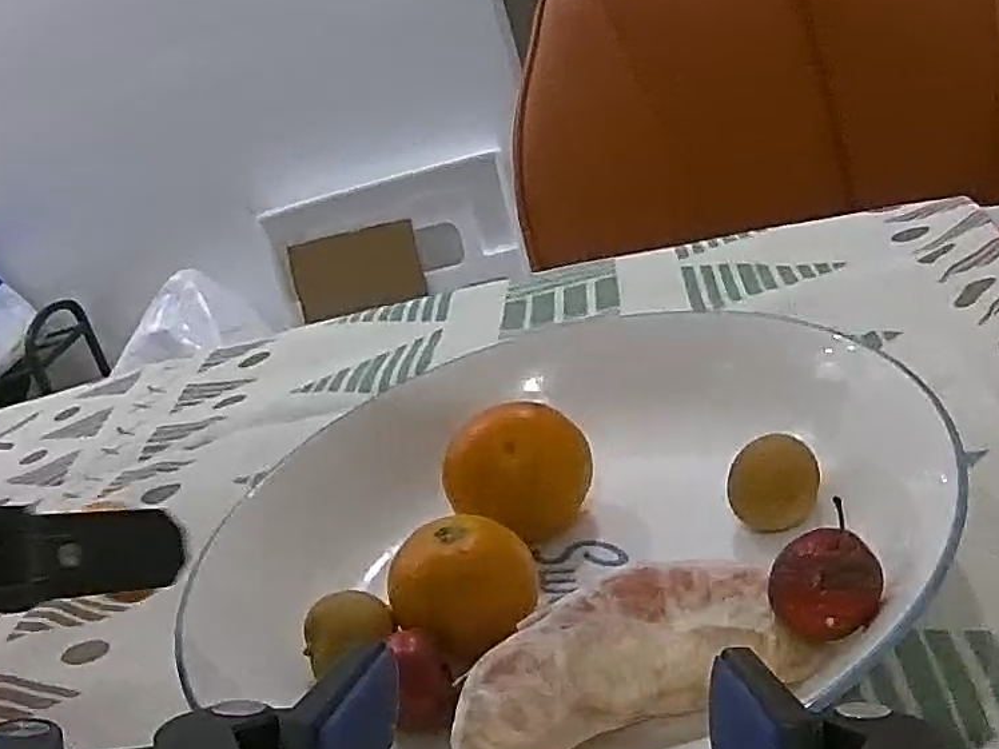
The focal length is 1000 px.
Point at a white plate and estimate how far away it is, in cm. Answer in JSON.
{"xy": [664, 397], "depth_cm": 31.6}
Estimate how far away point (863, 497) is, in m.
0.247
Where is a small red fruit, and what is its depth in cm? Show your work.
Position in the image: (827, 578)
Edge pixels: (785, 625), (868, 545)
Apparent size = √((868 - 785)² + (625 - 545)²) = 115 px
Real size ≈ 2.5 cm
Distance from the camera = focal length · real size / apparent size = 1000 · 2.5 / 115 = 21.7 cm
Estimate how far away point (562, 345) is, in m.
0.335
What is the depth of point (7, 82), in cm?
165.5
